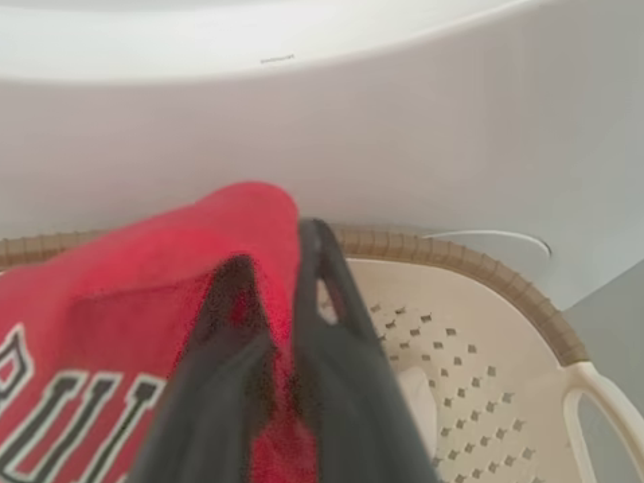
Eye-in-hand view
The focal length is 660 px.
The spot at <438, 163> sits 263 millimetres from the camera.
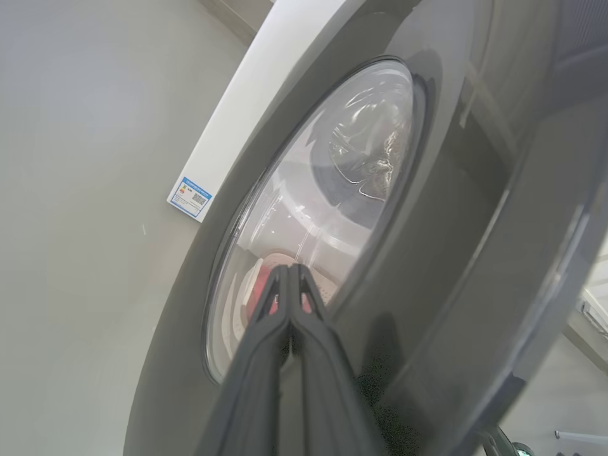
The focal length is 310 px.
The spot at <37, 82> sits 680 millimetres from the camera.
